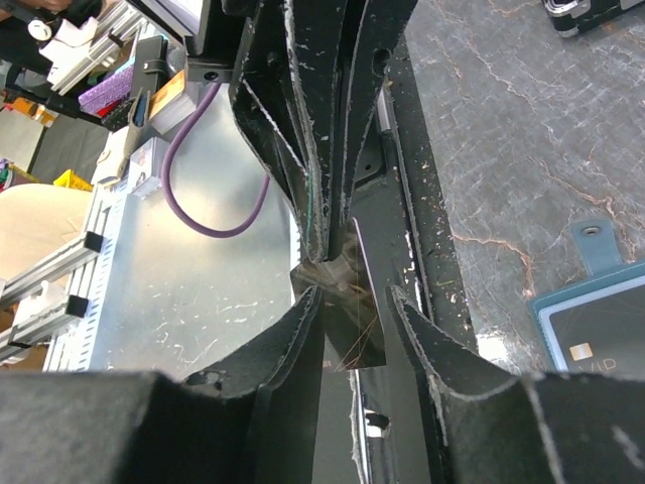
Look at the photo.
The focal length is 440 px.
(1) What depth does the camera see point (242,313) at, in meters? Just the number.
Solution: 0.451
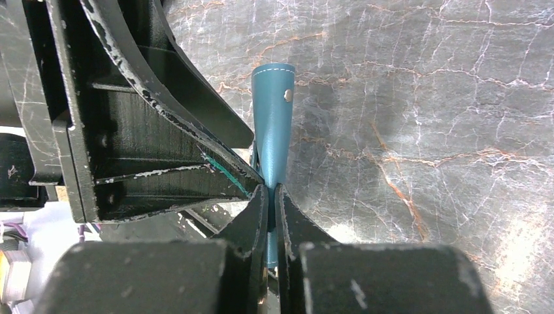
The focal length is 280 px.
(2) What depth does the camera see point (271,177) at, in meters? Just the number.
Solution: 0.141
